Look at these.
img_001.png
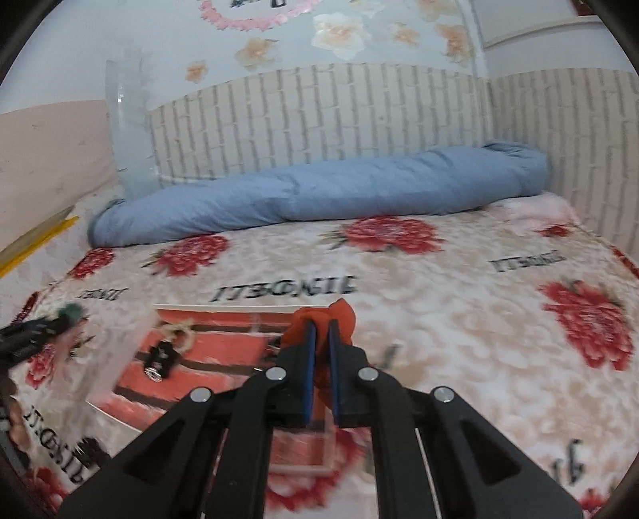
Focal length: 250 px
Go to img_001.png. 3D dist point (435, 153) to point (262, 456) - 98.1 cm
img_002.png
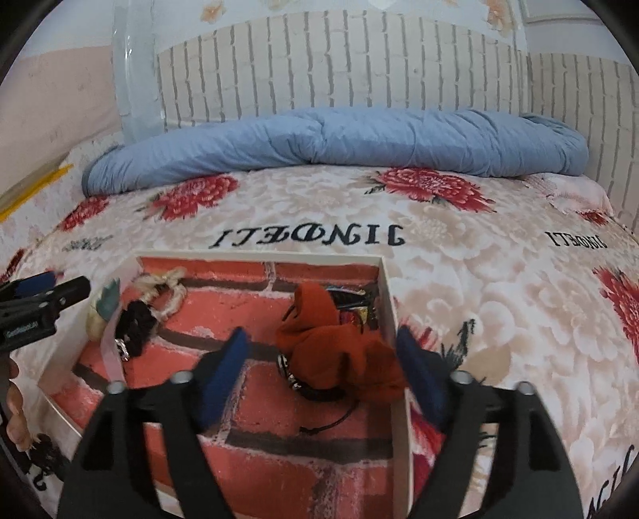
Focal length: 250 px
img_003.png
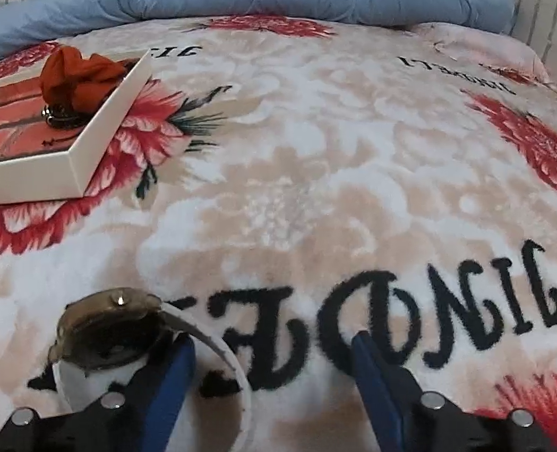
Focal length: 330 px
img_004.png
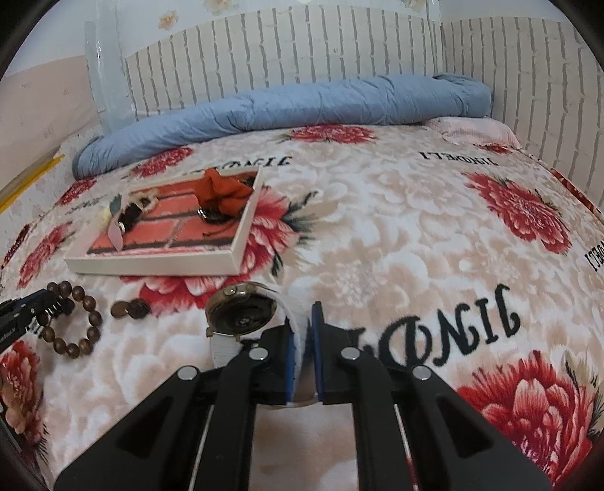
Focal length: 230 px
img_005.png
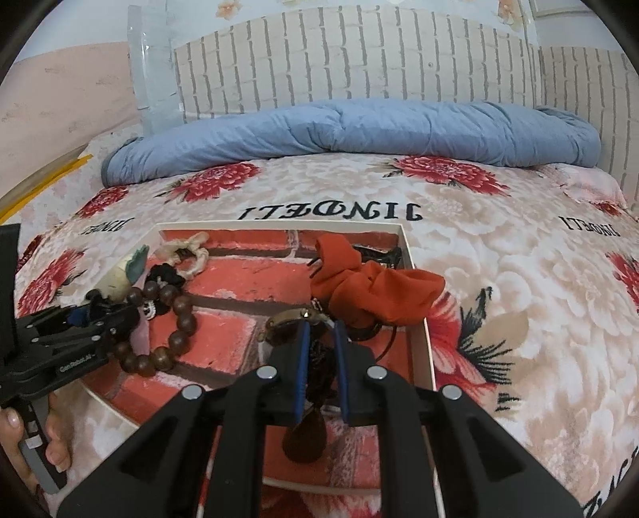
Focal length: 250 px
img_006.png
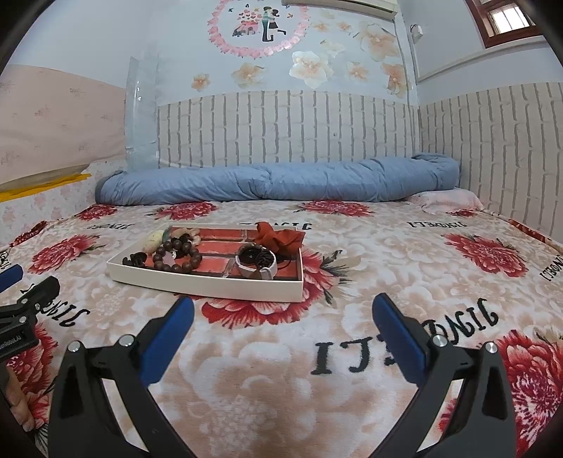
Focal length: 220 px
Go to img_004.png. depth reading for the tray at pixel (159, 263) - 22.6 cm
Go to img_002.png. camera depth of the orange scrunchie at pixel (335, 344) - 11.7 cm
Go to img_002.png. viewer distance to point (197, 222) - 40.3 cm
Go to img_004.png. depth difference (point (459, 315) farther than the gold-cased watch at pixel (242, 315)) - 5.5 cm
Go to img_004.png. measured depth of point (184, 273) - 23.8 cm
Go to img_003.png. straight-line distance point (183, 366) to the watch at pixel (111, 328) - 2.7 cm
